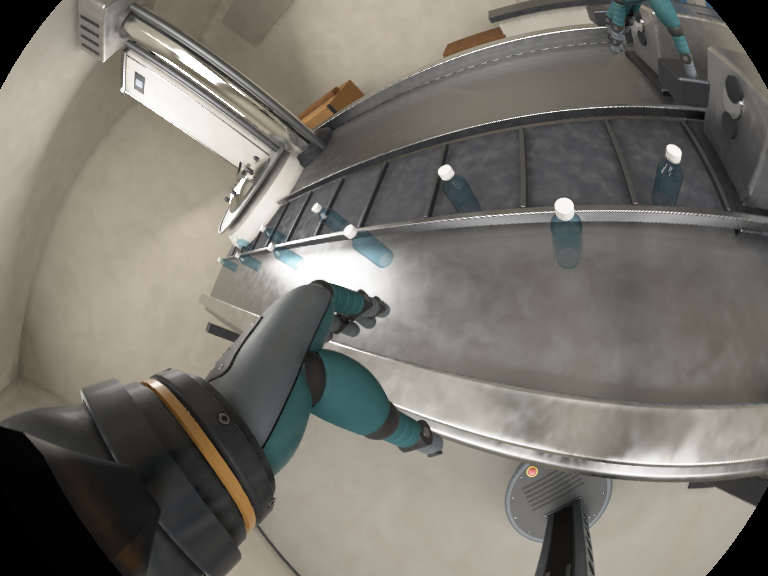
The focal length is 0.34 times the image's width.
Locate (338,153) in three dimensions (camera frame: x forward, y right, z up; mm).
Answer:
(1386, -269, 796)

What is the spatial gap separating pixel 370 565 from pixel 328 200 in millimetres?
2178

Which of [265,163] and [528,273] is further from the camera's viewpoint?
[265,163]

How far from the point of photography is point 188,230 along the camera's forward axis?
2.72m

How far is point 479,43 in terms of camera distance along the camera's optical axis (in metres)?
1.41

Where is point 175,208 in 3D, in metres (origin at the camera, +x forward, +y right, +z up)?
(2.536, -2.732, 1.042)

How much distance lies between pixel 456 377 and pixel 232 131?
2329 mm

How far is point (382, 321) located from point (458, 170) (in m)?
0.49

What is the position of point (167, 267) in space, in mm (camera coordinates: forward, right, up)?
(2531, -2780, 263)

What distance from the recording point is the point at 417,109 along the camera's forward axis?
1063mm

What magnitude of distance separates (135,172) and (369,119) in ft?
10.45

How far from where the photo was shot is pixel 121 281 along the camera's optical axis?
2037 millimetres

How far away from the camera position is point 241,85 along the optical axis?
114.5 centimetres

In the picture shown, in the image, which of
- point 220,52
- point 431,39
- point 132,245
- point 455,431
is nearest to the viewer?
point 455,431

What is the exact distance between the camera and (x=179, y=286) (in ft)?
8.77

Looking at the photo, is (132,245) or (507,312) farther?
(132,245)

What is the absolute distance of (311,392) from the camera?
8.8 centimetres

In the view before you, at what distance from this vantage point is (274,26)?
1.93m

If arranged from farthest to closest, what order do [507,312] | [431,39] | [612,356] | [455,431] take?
[431,39]
[507,312]
[455,431]
[612,356]

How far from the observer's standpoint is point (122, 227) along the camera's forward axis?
199.0 cm

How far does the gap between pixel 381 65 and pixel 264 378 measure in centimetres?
369.6

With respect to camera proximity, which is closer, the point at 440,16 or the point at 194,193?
the point at 440,16

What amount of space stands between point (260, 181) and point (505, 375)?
1.67m
